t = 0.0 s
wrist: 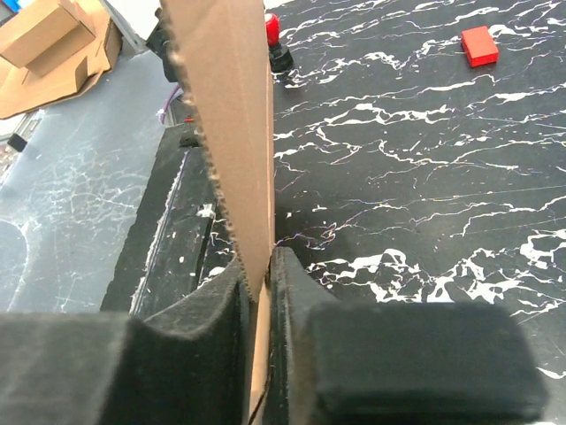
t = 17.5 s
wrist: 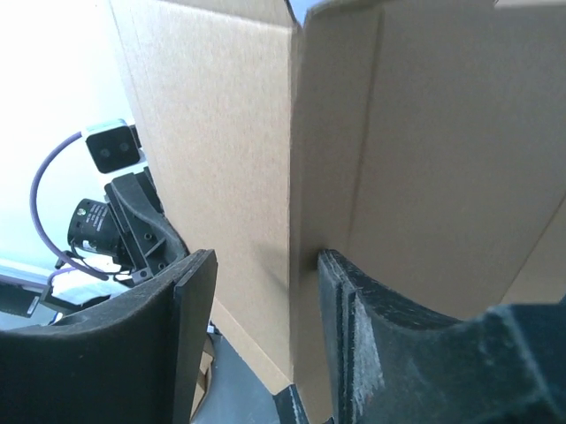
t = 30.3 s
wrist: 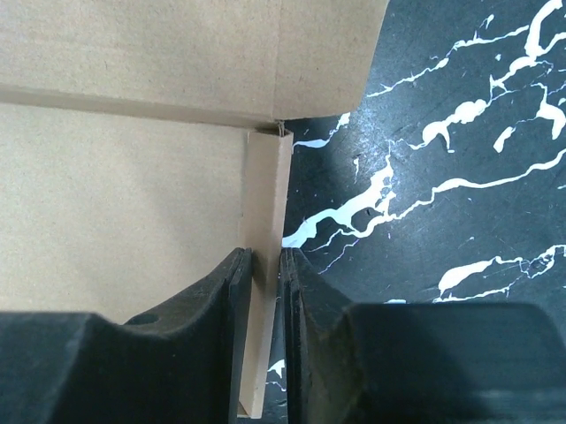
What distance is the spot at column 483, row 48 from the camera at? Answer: 14.0 cm
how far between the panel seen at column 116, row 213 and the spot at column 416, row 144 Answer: 14.2 cm
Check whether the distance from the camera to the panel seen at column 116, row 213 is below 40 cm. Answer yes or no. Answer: yes
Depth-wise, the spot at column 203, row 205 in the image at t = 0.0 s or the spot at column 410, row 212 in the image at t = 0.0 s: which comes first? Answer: the spot at column 410, row 212 in the image at t = 0.0 s
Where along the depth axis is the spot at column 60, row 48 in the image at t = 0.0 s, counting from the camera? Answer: 81.1 cm
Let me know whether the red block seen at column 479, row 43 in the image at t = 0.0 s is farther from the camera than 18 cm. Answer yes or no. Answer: yes
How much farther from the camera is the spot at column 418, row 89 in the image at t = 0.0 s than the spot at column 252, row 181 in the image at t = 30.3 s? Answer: 27.7 cm
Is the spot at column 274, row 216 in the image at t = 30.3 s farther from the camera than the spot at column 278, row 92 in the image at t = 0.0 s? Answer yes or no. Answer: no
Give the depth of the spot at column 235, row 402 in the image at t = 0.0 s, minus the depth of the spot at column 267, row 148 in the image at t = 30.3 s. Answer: -5.9 cm
